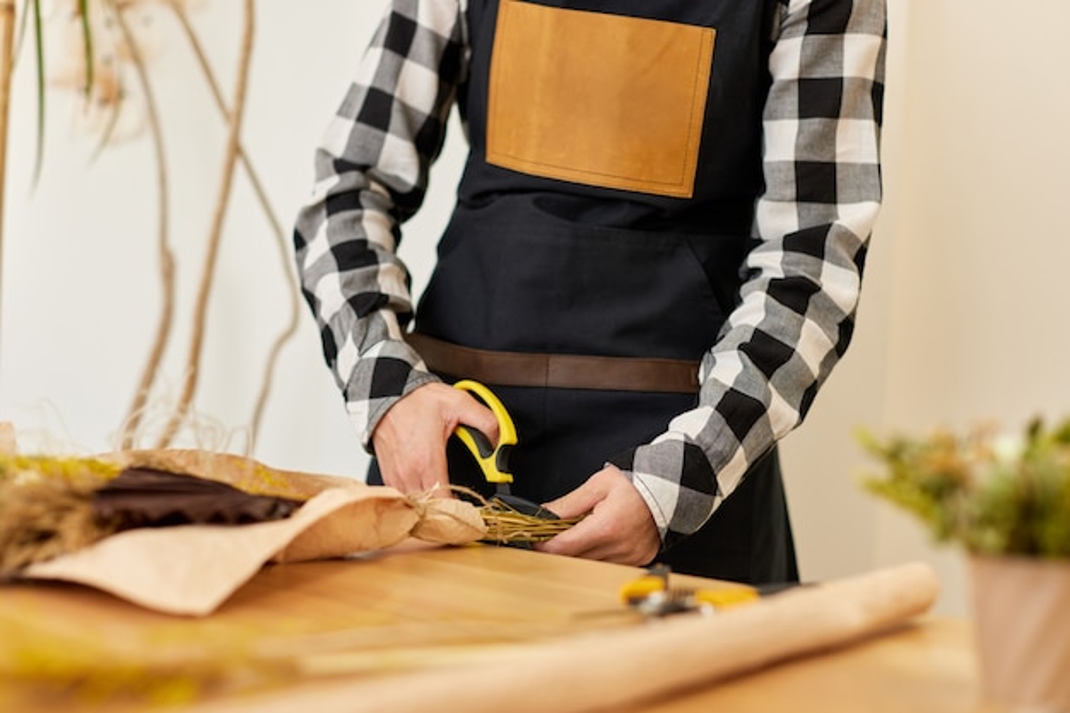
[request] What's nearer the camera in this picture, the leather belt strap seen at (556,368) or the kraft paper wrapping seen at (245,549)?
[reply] kraft paper wrapping
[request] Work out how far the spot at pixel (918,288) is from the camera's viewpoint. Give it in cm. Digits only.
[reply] 306.0
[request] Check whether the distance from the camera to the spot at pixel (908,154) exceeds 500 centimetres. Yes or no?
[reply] no
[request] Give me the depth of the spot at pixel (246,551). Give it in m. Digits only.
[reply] 1.623
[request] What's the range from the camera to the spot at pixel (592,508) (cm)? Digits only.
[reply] 208.6
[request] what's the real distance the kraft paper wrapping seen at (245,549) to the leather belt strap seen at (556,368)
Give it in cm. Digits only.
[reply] 75.7
